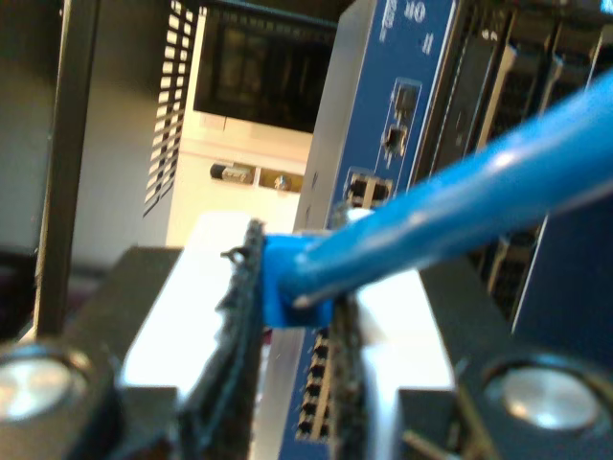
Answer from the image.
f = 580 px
the blue network switch at (383, 115) depth from viewpoint ... 35.0 cm.
distant one of point (122, 106), point (342, 197) ... Point (122, 106).
point (427, 161) camera depth ... 35.5 cm.
point-to-point distance point (254, 159)–the blue network switch at (383, 115) ... 221.5 cm.
farther from camera (point (388, 66) vs point (205, 155)) ... Point (205, 155).
point (277, 79) distance to camera ... 262.6 cm.
point (254, 159) depth from viewpoint ... 253.3 cm.
